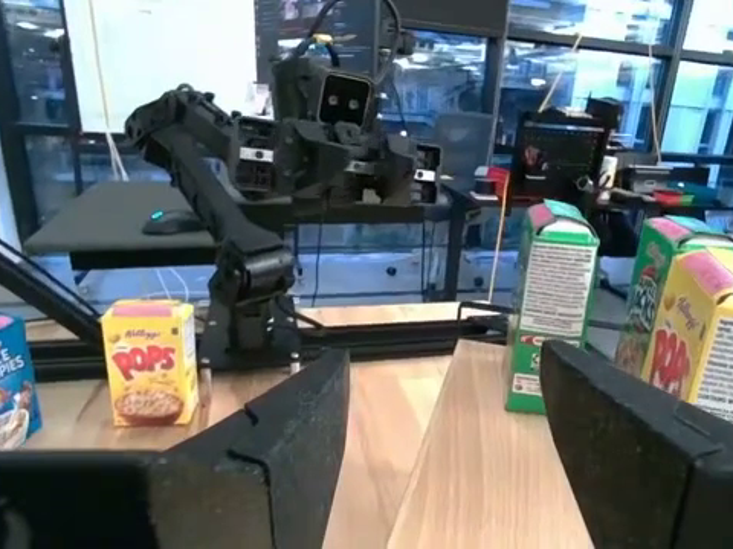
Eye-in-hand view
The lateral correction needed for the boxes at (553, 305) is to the right.
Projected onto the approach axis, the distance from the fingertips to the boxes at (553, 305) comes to 6.8 inches.
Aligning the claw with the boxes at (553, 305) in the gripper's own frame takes 3.1 inches to the right and 2.5 inches down.
